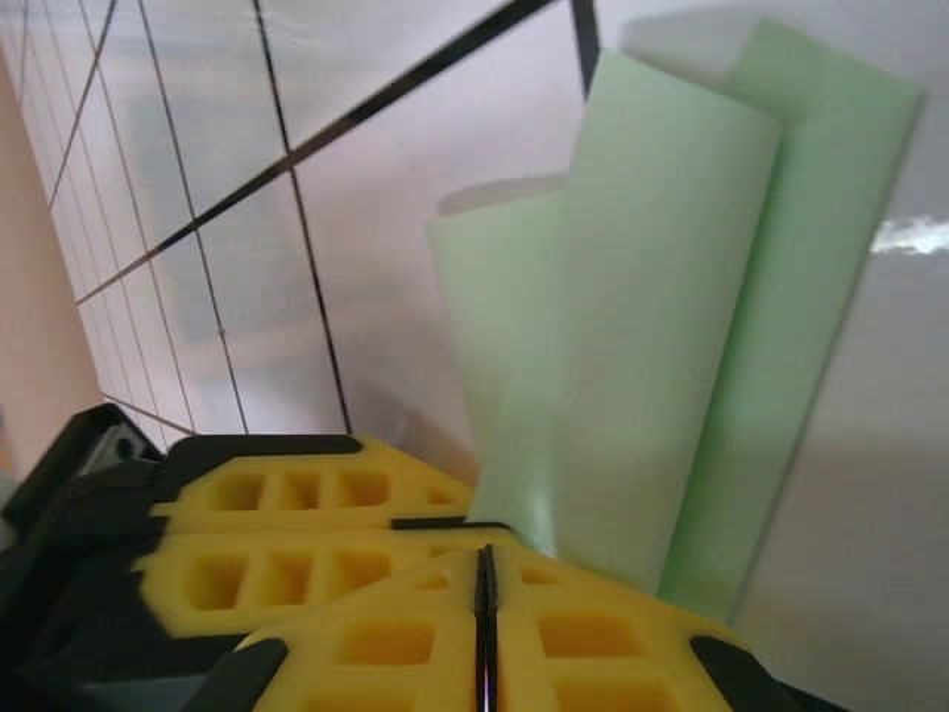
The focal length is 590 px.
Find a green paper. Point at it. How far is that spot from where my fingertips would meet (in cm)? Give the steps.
Where the fingertips would meet: at (487, 578), depth: about 9.3 cm
Green paper: at (848, 114), depth: about 5.8 cm
Forward = object depth - fingertip depth = 5.8 - 9.3 = -3.5 cm
Right of the fingertips: about 3.5 cm
Down from the fingertips: about -5.9 cm
Straight-line distance = sqrt(forward^2 + right^2 + down^2) = sqrt((-3.5)^2 + 3.5^2 + (-5.9)^2) = 7.7 cm
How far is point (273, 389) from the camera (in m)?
0.21
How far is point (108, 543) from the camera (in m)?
0.10
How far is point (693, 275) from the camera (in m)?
0.07
